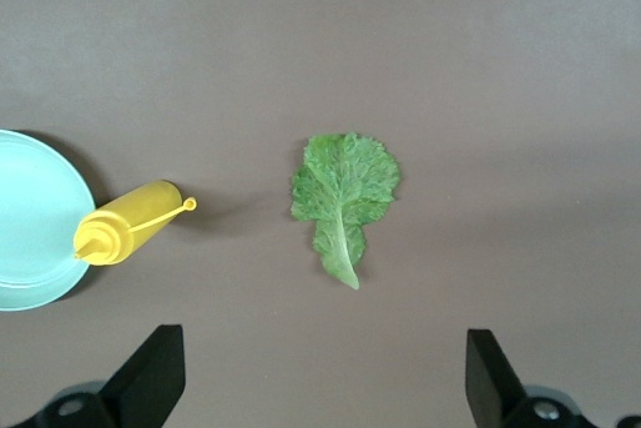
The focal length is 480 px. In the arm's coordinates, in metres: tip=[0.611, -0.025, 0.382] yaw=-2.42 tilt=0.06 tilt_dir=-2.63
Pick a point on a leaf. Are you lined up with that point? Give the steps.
Leaf: at (346, 181)
Where the gripper would land: (328, 176)
Gap right in the image ≈ 0.019 m
Gap up in the image ≈ -0.006 m
Image right, in the arm's axes = (cos(yaw), sin(yaw)) = (cos(-2.42), sin(-2.42)) = (-0.751, -0.661)
Image up, in the arm's axes = (-sin(yaw), cos(yaw)) = (0.661, -0.751)
Move = gap right × image right + gap up × image up = 0.019 × (-0.751, -0.661) + (-0.006) × (0.661, -0.751) = (-0.018, -0.008) m
Target = tip + move = (0.611, -0.025) + (-0.018, -0.008) = (0.593, -0.033) m
Length of the move = √((-0.018)² + (-0.008)²) = 0.01970 m
Lined up (within 0.02 m)? 0.01970 < 0.02, so yes
